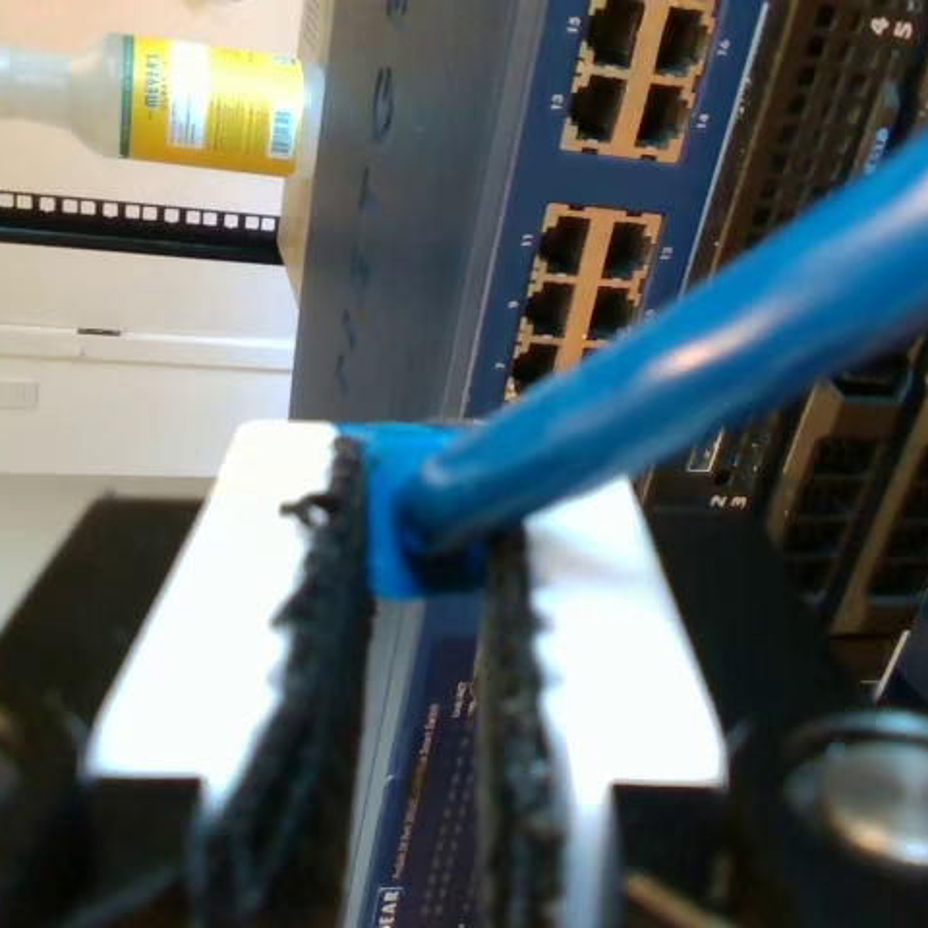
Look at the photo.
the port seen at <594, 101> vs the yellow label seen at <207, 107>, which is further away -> the yellow label
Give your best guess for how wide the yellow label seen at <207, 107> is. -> 67 millimetres
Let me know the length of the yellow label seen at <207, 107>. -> 101 millimetres
